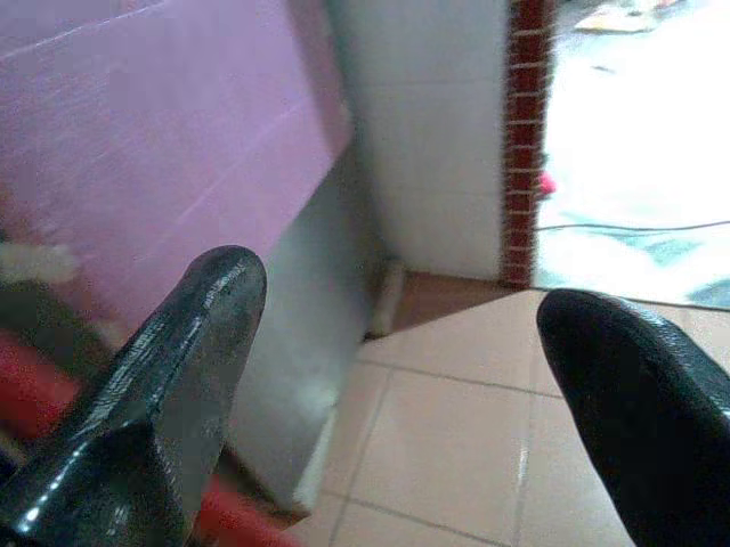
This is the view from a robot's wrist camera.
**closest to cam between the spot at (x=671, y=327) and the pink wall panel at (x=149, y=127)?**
The closer one is the spot at (x=671, y=327).

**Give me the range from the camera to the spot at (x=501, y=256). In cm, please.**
106.4 cm or so.

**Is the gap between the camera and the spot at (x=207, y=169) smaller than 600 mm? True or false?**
True.

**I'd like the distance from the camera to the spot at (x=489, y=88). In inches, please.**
Close to 32.7 in.

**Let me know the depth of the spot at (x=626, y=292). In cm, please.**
102.9 cm, roughly.

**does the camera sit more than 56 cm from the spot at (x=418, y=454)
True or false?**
True.

